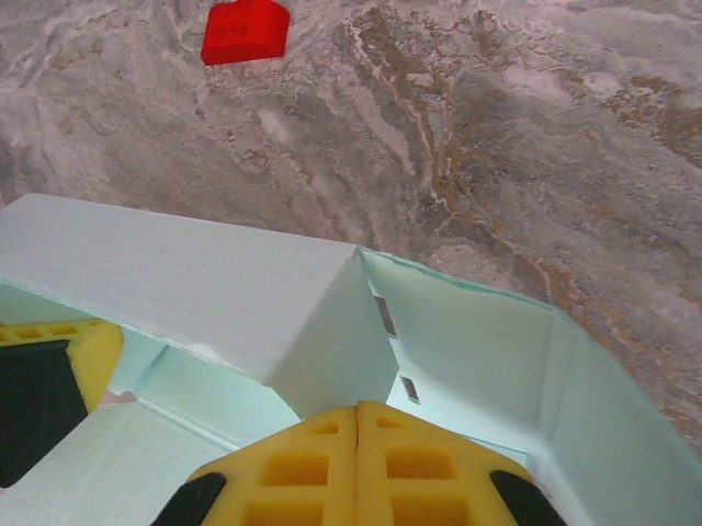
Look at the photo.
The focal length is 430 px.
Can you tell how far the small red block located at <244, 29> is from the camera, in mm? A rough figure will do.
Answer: 277
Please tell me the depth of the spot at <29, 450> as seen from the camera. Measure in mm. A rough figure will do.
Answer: 164
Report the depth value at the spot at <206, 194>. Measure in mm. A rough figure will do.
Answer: 288
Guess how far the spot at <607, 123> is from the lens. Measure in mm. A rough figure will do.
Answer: 209
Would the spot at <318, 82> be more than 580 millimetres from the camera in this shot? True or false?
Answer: false
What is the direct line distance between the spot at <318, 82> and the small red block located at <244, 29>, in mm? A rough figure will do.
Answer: 62
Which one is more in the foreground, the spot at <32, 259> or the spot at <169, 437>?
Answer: spot at <32, 259>
